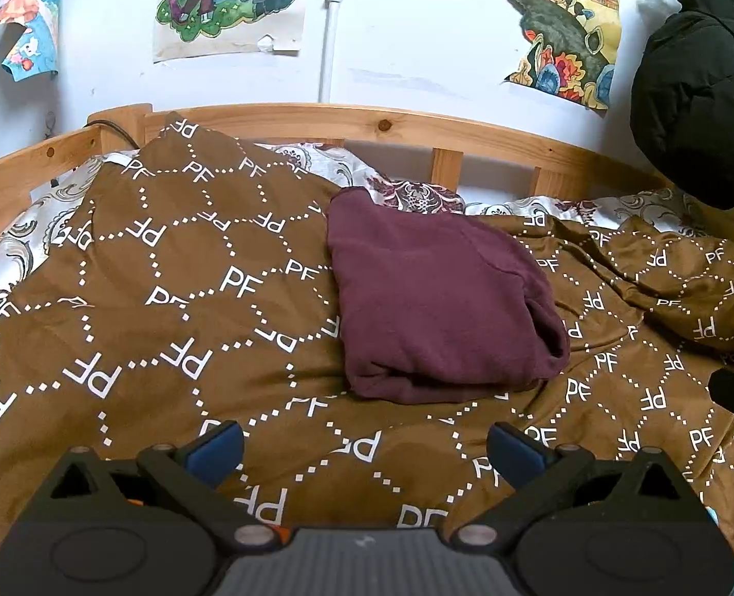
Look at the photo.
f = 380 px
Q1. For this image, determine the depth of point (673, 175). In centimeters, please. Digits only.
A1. 40.4

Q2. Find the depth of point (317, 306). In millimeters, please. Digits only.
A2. 353

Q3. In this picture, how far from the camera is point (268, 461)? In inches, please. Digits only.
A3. 9.1

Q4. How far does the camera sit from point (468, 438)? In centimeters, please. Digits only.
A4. 27.3

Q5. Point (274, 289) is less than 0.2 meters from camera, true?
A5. Nope

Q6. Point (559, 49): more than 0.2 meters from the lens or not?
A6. Yep

